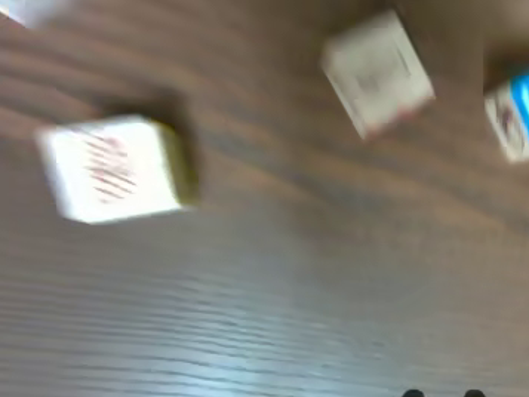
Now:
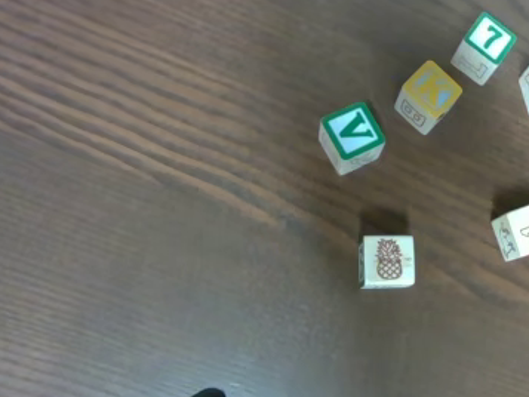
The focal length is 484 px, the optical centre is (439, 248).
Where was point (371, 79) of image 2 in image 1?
out of view
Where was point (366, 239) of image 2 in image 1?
[55, 139]
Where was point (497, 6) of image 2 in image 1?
out of view
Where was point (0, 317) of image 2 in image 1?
out of view
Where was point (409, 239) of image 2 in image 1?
[143, 127]
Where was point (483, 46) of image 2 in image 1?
out of view
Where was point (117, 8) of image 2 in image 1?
out of view
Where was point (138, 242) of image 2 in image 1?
out of view
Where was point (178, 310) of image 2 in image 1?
out of view
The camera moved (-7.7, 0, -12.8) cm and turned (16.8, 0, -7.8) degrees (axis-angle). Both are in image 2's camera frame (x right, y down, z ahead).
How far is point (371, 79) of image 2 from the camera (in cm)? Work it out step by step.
Match in image 1: out of view, so can't triangulate
Estimated depth ≈ 33.5 cm
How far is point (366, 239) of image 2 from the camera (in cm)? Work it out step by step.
Match in image 1: (55, 139)
Lens distortion: too large to triangulate
Estimated depth ≈ 28.5 cm
